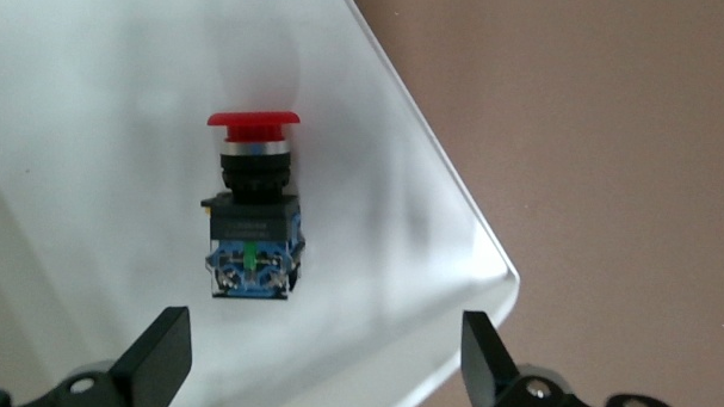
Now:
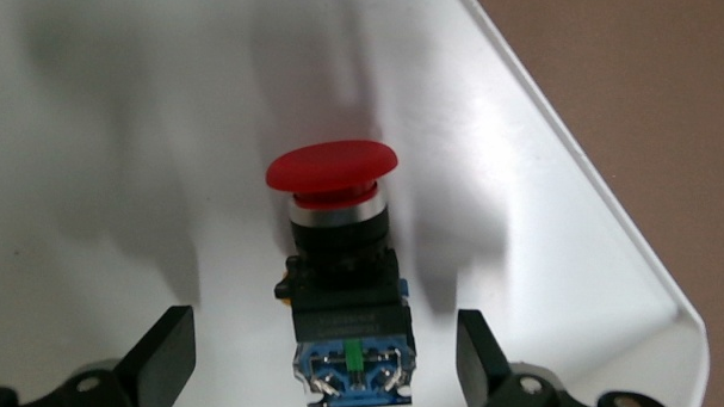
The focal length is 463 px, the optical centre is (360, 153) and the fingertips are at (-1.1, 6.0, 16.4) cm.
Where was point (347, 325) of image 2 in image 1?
[246, 230]
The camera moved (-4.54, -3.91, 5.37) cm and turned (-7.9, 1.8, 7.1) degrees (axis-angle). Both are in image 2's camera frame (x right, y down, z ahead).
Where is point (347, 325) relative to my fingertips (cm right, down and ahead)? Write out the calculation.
In image 1: (246, 230)
Lens distortion: small
Without the rotation = (246, 230) rotated by (7.9, -1.8, -7.1) degrees = (239, 180)
Disparity in y = 180 − 325 = -145 px
Pixels from centre = 180 − 153 = 27 px
Depth = (focal length × move down − pixels from centre × move ahead) ÷ disparity = (463 × (-3.91) − 27 × 5.37) ÷ (-145) = (-1810.33 − 144.99) ÷ (-145) = -1955.32 ÷ (-145) = 13.5 cm
Right of the camera = (x − centre x) × depth ÷ focal length = (347 − 360) × 13.5 ÷ 463 = -0.4 cm
Down from the camera = (y − centre y) × depth ÷ focal length = (325 − 153) × 13.5 ÷ 463 = 5.0 cm
From the fingertips = (right, down, depth) − fingertips = (-0.4, 5.0, 13.5) − (-1.1, 6.0, 16.4) = (0.7, -1.0, -2.9) cm
Between the fingers? maybe
